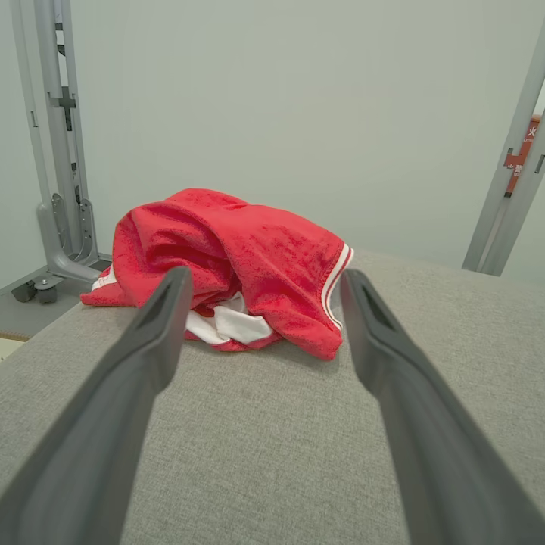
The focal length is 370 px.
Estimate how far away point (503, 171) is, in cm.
71.4
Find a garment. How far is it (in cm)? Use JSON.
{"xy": [238, 264], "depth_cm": 28.5}
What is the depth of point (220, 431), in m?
0.25
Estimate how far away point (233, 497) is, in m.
0.22
